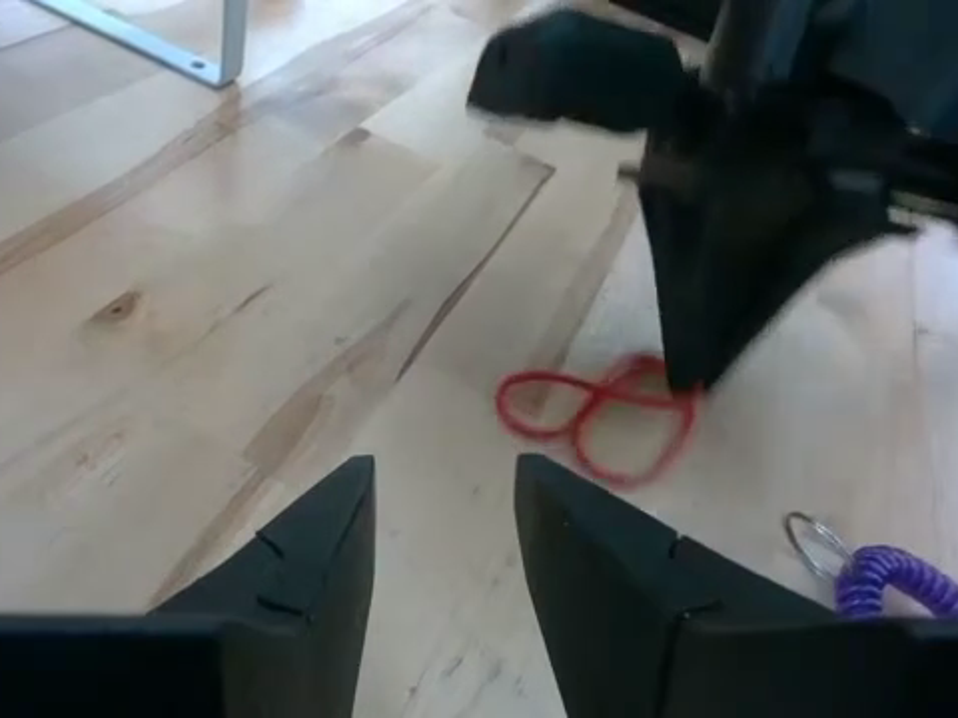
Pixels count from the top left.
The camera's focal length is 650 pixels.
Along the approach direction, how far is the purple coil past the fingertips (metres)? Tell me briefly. Estimated 0.056m.
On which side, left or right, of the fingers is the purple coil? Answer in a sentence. I'm going with right.
